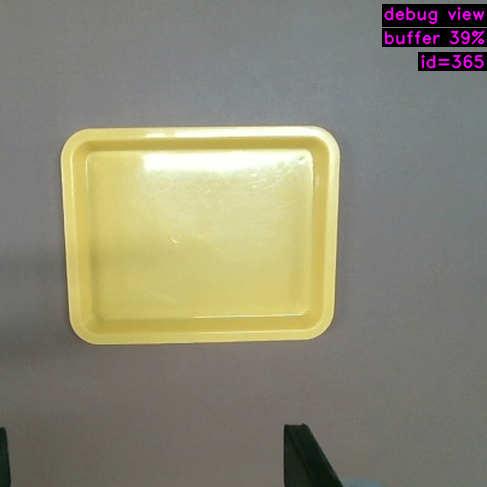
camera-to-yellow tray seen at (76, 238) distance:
57.0 centimeters.
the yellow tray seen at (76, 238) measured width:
33.3 centimeters.
